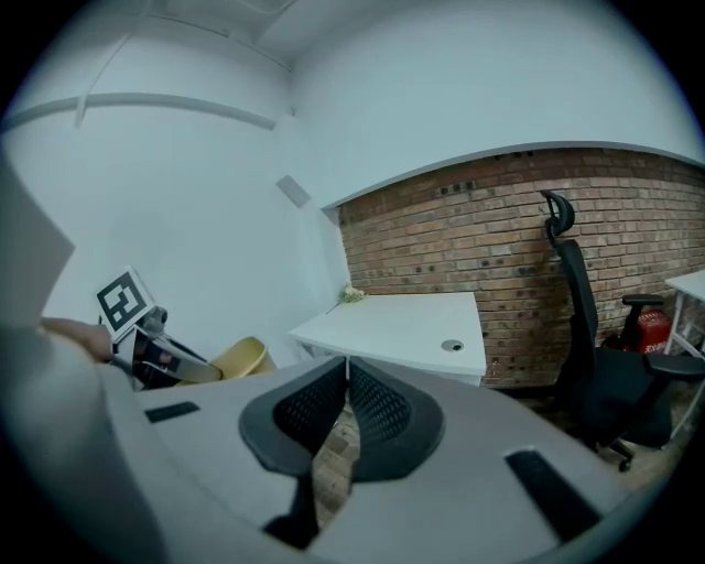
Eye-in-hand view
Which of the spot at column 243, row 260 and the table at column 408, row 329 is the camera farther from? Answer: the spot at column 243, row 260
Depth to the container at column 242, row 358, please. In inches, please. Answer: about 8 in
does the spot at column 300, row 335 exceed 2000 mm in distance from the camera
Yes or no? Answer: no
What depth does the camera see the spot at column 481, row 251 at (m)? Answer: about 0.72 m
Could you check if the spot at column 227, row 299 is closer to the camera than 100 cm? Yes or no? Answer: yes
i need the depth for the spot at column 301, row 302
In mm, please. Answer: about 1068 mm
